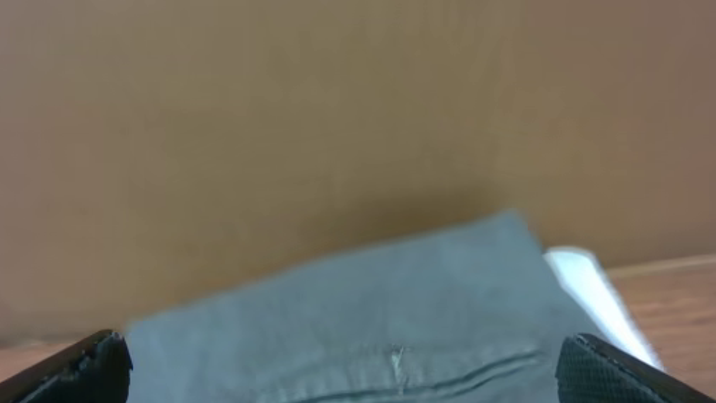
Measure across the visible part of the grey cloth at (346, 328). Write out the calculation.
Real size ≈ 26.1 cm
Edge pixels: (130, 328), (595, 328)
Apparent size = 595 - 130 = 465 px
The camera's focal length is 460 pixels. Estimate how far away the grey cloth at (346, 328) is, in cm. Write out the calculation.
Depth = focal length * real size / apparent size = 460 * 26.1 / 465 = 25.8 cm
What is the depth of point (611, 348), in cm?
8.1
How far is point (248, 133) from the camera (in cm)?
28.6
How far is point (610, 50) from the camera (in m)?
0.28
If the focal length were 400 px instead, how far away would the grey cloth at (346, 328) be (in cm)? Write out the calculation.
Depth = focal length * real size / apparent size = 400 * 26.1 / 465 = 22.5 cm
